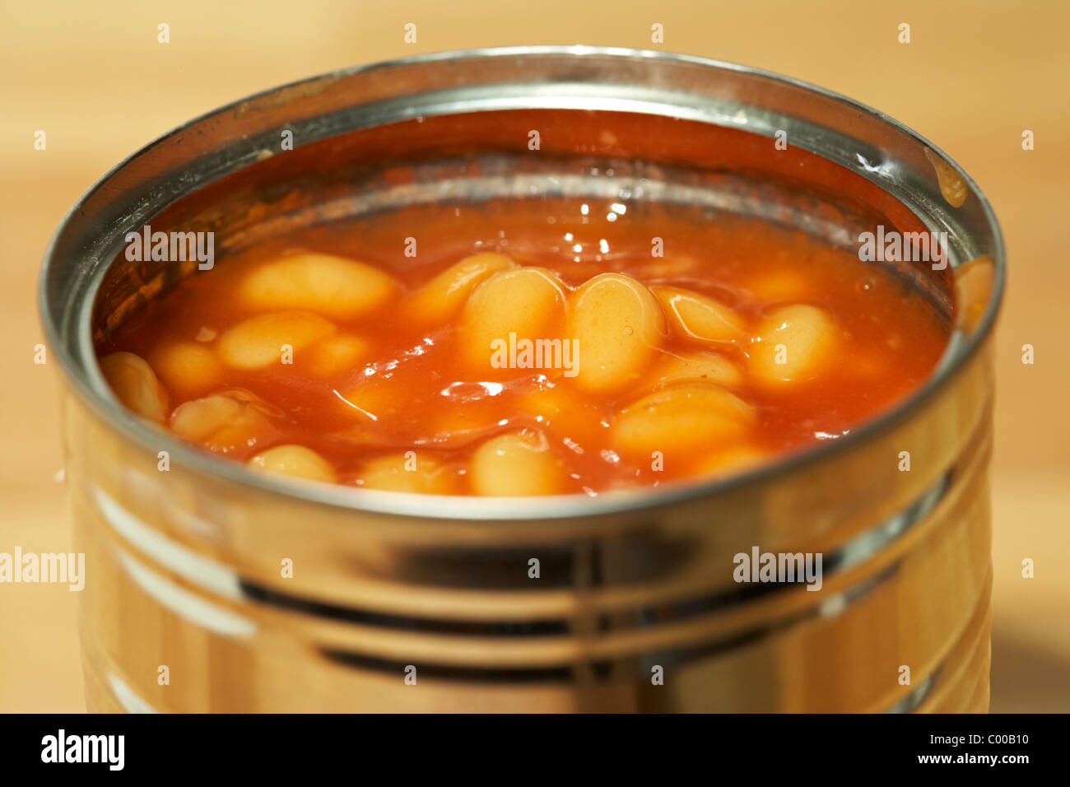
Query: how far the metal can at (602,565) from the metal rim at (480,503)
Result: 1.0 centimetres.
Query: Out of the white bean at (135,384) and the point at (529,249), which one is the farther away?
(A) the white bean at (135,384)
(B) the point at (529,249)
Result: (B) the point at (529,249)
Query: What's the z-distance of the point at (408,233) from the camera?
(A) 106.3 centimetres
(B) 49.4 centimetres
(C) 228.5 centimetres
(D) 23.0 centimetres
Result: (D) 23.0 centimetres
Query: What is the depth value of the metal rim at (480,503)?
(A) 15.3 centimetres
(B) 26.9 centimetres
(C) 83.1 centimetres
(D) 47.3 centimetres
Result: (A) 15.3 centimetres
